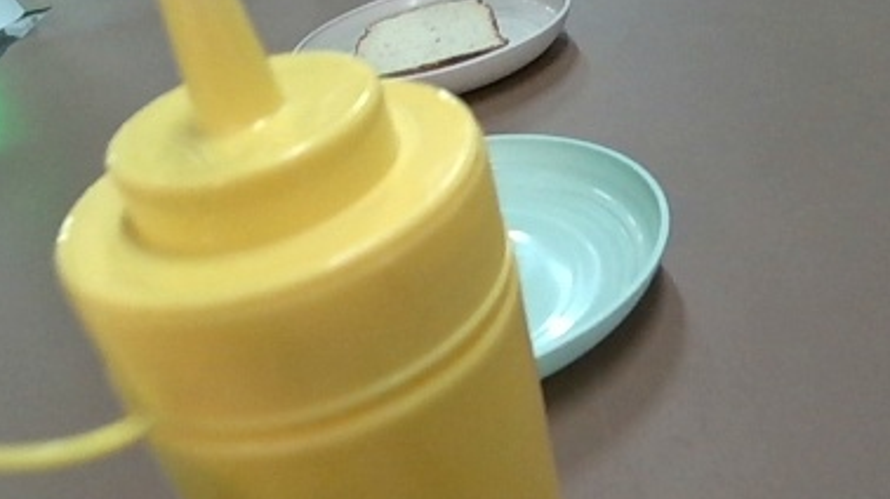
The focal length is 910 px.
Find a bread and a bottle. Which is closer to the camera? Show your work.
Bread: at (432, 36), depth ≈ 63.4 cm
Bottle: at (286, 264), depth ≈ 10.5 cm
Comparison: 10.5 < 63.4
Closer: bottle
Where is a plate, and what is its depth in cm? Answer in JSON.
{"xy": [585, 213], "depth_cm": 40.6}
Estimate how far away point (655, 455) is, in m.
0.294
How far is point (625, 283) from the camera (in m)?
0.356
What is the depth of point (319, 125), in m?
0.111
